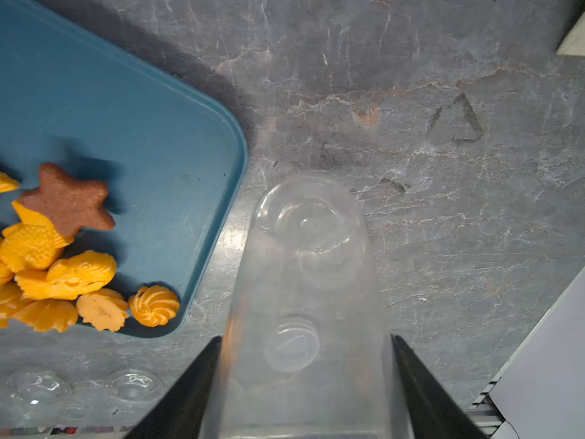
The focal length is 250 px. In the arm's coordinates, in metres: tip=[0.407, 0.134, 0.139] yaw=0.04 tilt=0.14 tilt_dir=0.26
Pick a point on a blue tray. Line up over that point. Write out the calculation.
Blue tray: at (53, 96)
Where the gripper would land: (283, 210)
Gap right in the image: about -0.143 m
Gap up in the image: about 0.083 m
Image right, in the arm's axes = (cos(yaw), sin(yaw)) = (cos(0.04), sin(0.04)) = (0.999, 0.040)
Image up, in the arm's axes = (-sin(yaw), cos(yaw)) = (-0.040, 0.999)
Move = gap right * image right + gap up * image up = -0.143 * (0.999, 0.040) + 0.083 * (-0.040, 0.999) = (-0.146, 0.077) m
Goal = tip + move = (0.407, 0.134) + (-0.146, 0.077) = (0.261, 0.211) m
Distance to move = sqrt((-0.146)^2 + 0.077^2) = 0.165 m
Already lined up (within 0.02 m)? 0.165 >= 0.02, so no
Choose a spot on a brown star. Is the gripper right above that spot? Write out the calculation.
Brown star: at (68, 198)
Where the gripper would land: (283, 210)
Gap right in the image: about -0.146 m
Gap up in the image: about 0.025 m
Image right, in the arm's axes = (cos(yaw), sin(yaw)) = (cos(0.04), sin(0.04)) = (0.999, 0.040)
Image up, in the arm's axes = (-sin(yaw), cos(yaw)) = (-0.040, 0.999)
Move = gap right * image right + gap up * image up = -0.146 * (0.999, 0.040) + 0.025 * (-0.040, 0.999) = (-0.147, 0.019) m
Goal = tip + move = (0.407, 0.134) + (-0.147, 0.019) = (0.260, 0.153) m
Distance to move = sqrt((-0.147)^2 + 0.019^2) = 0.148 m
Lined up (within 0.02 m)? 0.148 >= 0.02, so no
